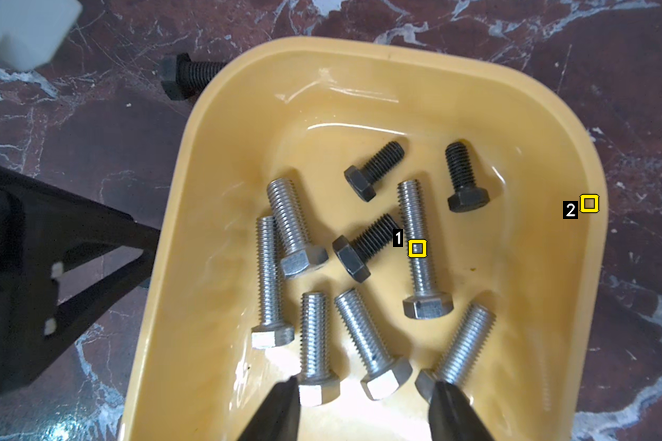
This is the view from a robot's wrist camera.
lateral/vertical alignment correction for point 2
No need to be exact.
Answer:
right: 0.08 m, up: 0.03 m
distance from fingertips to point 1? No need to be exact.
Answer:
0.09 m
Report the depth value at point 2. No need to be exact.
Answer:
0.12 m
